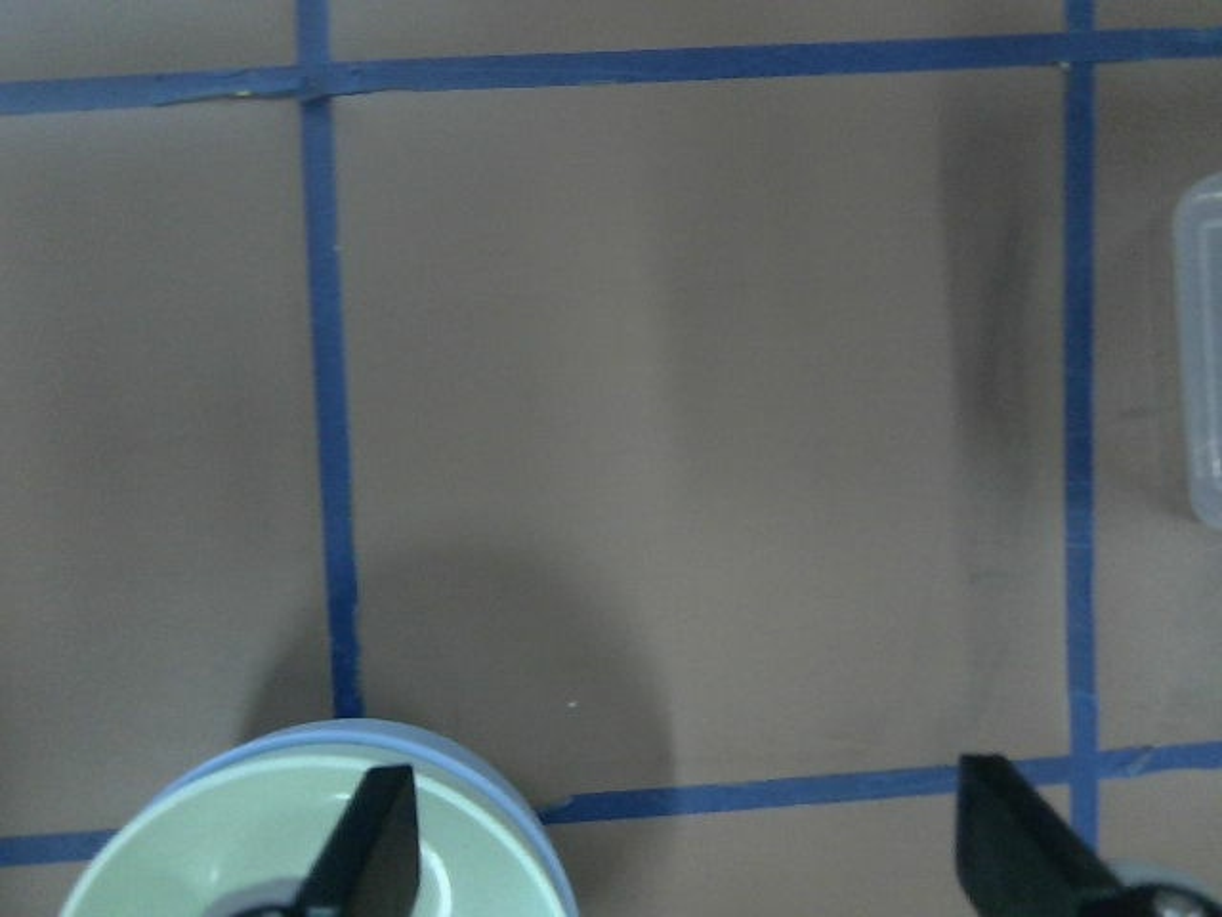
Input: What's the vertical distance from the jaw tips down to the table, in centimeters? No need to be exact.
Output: The tips are 13 centimeters up.
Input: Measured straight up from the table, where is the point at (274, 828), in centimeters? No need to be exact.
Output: Its height is 2 centimeters.
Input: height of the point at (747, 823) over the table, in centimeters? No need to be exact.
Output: It's 0 centimeters up.
